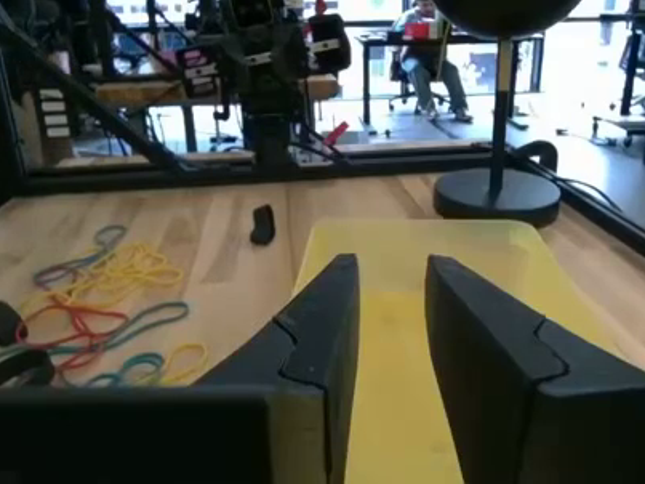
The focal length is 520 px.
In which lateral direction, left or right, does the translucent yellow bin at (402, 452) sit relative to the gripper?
Right for the translucent yellow bin at (402, 452).
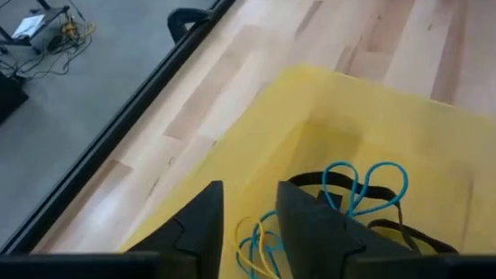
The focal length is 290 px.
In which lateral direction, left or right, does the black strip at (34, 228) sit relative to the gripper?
Left for the black strip at (34, 228).
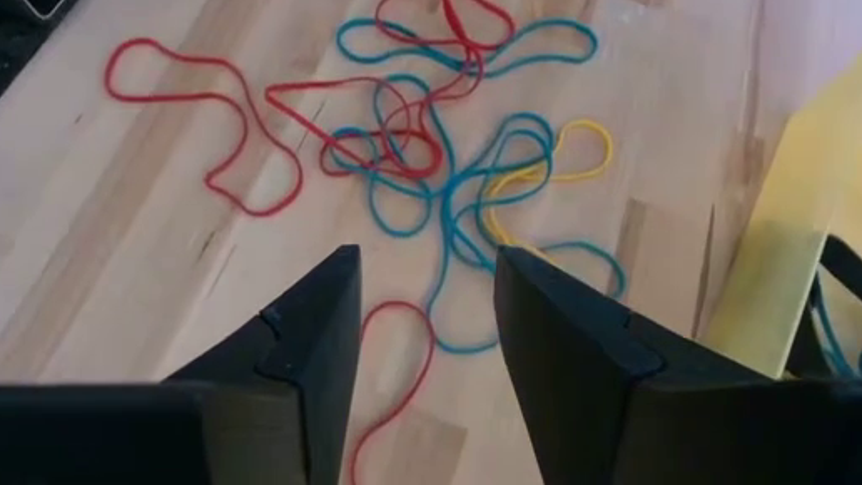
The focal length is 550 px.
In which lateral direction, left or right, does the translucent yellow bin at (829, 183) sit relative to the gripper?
Right for the translucent yellow bin at (829, 183).
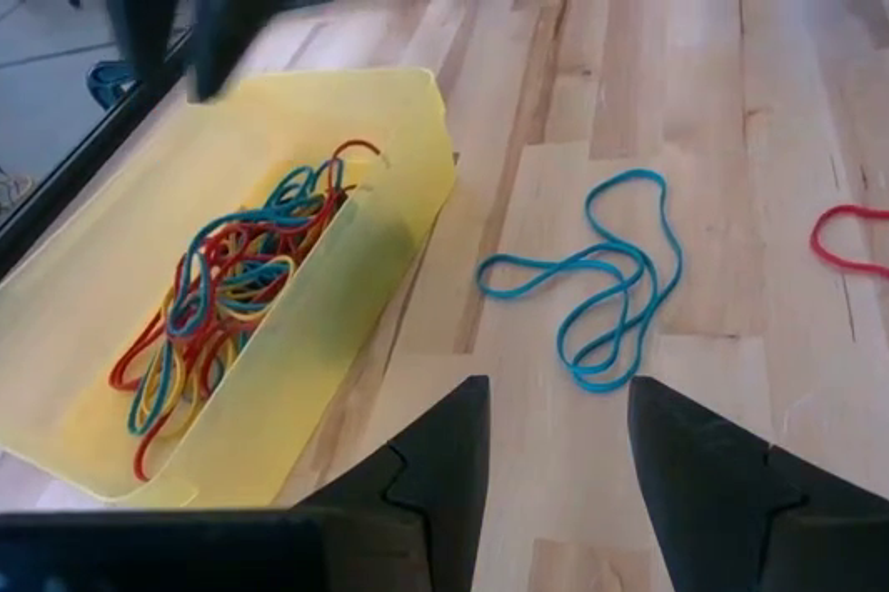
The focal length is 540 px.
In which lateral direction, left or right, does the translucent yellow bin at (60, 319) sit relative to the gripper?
Left for the translucent yellow bin at (60, 319).
